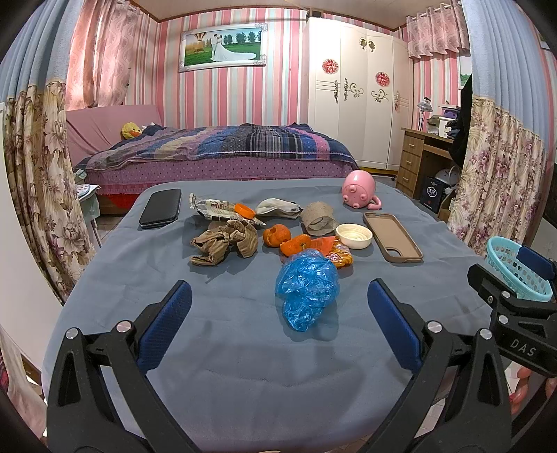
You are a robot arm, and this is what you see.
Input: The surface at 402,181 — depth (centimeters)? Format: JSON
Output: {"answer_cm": 221.5}
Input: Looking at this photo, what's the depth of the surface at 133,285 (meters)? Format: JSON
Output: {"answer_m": 0.226}
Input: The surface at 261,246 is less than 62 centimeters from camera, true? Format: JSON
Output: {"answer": true}
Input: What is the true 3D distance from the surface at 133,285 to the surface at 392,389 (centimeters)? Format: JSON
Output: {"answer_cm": 31.5}
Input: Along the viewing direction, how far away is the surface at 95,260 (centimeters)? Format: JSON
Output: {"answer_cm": 25.5}
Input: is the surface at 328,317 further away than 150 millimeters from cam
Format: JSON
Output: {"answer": true}
